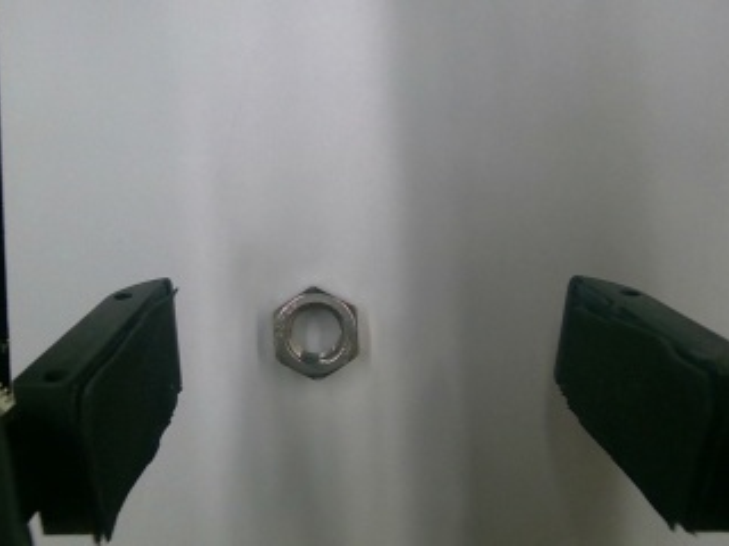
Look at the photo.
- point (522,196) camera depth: 13.6 centimeters
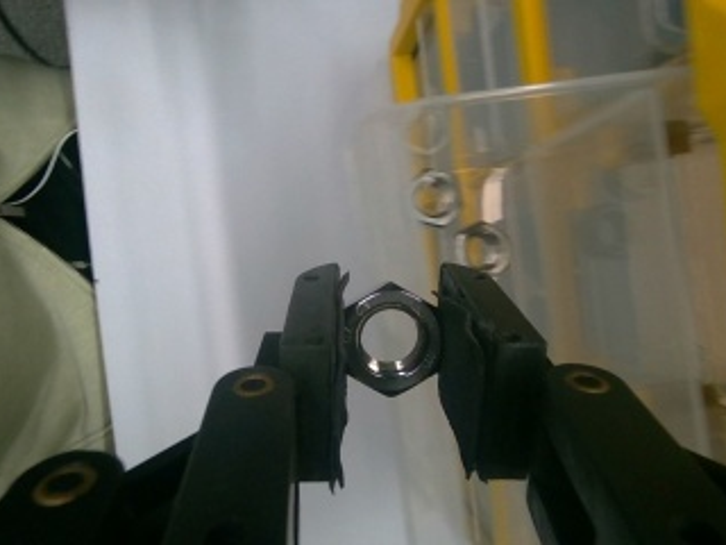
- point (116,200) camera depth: 38.2 centimeters
